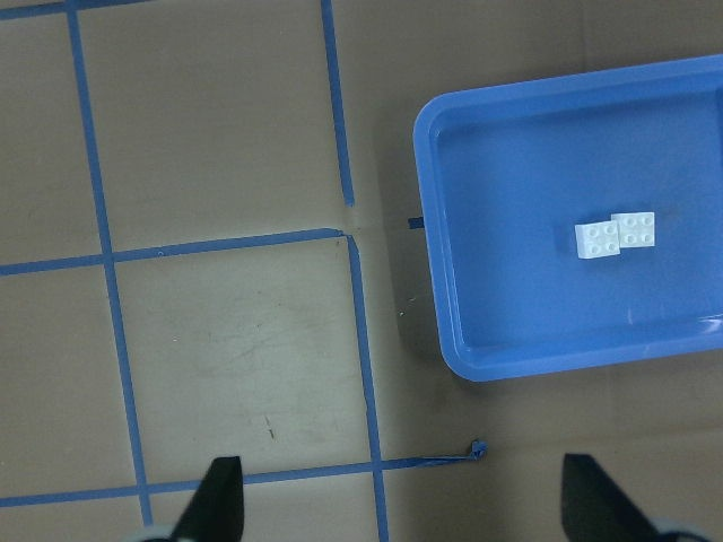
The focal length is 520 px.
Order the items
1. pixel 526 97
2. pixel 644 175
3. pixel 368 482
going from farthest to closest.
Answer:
1. pixel 368 482
2. pixel 644 175
3. pixel 526 97

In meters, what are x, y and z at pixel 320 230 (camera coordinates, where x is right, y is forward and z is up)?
(-0.045, 0.511, 0.038)

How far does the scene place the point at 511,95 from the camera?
1.521 feet

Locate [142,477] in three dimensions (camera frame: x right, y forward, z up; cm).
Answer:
(-22.9, 53.5, -21.3)

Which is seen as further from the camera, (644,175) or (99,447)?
(99,447)

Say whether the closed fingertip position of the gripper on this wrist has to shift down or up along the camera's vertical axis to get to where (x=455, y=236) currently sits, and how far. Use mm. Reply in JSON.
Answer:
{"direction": "up", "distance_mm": 91}

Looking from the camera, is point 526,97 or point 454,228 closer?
point 526,97

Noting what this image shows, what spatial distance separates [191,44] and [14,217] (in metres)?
0.244

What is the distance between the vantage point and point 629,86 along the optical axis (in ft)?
1.551

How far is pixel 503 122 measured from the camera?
19.57 inches

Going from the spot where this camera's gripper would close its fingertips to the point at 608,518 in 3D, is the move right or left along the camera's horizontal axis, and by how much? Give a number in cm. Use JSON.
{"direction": "right", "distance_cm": 4.3}

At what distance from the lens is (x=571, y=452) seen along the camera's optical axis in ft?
1.730

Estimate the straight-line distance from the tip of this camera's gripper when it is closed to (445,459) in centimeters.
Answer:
39.7

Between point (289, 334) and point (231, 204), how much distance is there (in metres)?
0.140

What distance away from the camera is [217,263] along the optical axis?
1.691 ft

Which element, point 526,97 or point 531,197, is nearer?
point 526,97

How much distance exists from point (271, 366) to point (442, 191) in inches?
9.51

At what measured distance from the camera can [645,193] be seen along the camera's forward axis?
50.2cm

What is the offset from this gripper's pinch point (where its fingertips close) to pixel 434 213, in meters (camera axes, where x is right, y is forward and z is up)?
(0.050, 0.316, 0.110)

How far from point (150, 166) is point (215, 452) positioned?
0.961 ft

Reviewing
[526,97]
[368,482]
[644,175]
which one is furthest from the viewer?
[368,482]

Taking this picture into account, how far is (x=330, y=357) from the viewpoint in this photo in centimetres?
52.2

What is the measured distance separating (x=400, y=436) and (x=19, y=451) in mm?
391

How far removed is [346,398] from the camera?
52.6cm

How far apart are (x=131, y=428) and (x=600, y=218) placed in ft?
1.677

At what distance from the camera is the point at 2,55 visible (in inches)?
19.66

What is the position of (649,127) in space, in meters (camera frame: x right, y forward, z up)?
(0.268, 0.495, 0.136)
